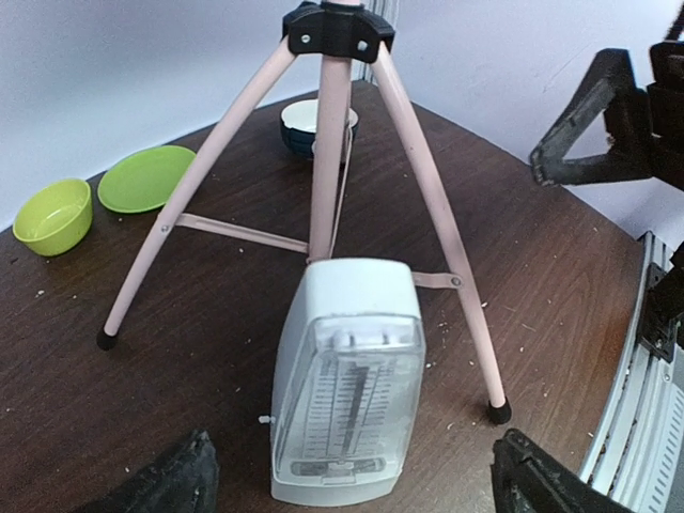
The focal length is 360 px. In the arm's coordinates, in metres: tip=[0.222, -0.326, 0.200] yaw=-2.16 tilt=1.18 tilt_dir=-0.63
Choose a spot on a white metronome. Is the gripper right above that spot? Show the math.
White metronome: at (350, 363)
Going straight down, the gripper lands at: (327, 502)
Error right in the image ≈ -0.002 m
Error up in the image ≈ 0.030 m
Image right, in the arm's axes = (cos(yaw), sin(yaw)) = (cos(-2.16), sin(-2.16)) = (-0.556, -0.831)
Image up, in the arm's axes = (-sin(yaw), cos(yaw)) = (0.831, -0.556)
Move = error right × image right + error up × image up = -0.002 × (-0.556, -0.831) + 0.030 × (0.831, -0.556) = (0.026, -0.015) m
New position = tip + move = (0.222, -0.326) + (0.026, -0.015) = (0.248, -0.341) m
Length of the move = √(0.026² + (-0.015)²) = 0.030 m
Lined up (within 0.02 m)? 0.030 ≥ 0.02, so no
